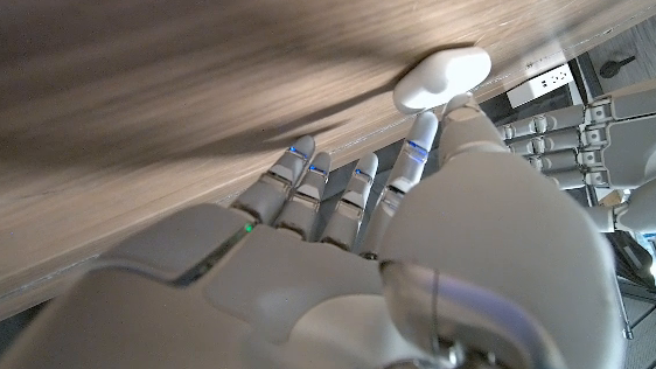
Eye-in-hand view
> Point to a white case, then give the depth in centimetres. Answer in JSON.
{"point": [440, 78], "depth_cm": 11.9}
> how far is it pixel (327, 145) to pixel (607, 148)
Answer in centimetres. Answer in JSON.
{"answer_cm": 26.9}
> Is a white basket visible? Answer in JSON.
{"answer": false}
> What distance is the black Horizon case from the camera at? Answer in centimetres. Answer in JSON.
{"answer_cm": null}
